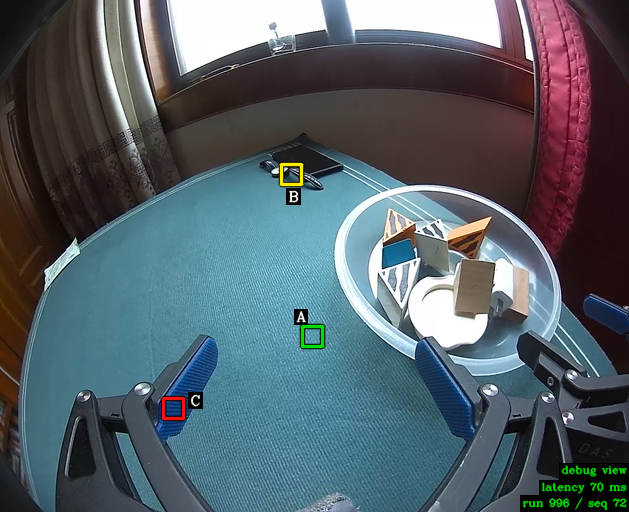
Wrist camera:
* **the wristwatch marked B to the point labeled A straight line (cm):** 31.0
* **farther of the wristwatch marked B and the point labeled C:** wristwatch marked B
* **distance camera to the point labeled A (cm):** 18.6
